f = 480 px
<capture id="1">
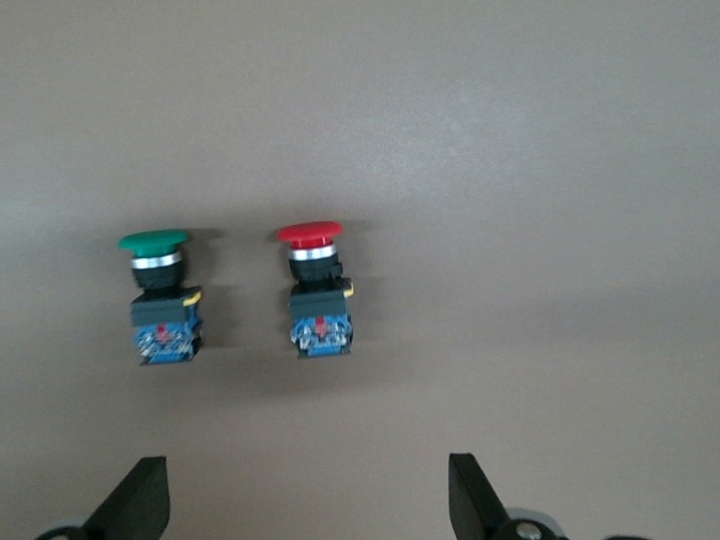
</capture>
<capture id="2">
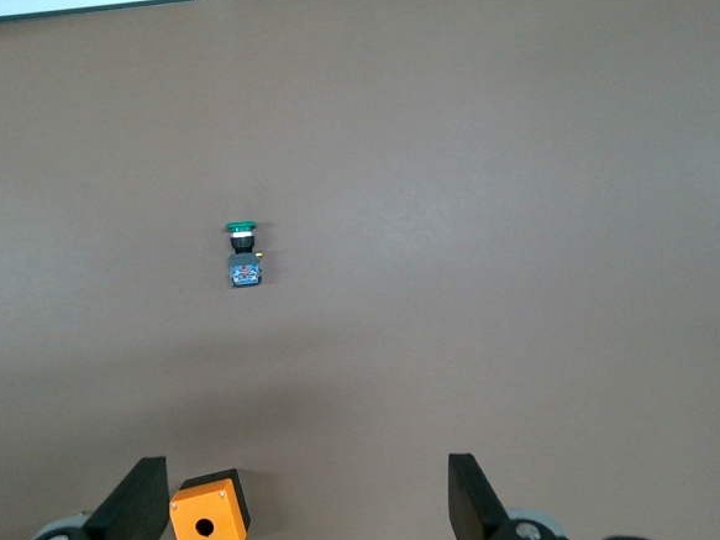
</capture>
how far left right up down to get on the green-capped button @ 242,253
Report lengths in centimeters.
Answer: 10.4 to the left and 5.4 up
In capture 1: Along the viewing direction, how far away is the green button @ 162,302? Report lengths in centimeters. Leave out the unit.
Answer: 29.0
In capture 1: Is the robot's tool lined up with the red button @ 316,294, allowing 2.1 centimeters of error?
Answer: Nope.
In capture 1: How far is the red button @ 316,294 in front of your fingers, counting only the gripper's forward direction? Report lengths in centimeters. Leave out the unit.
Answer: 13.1
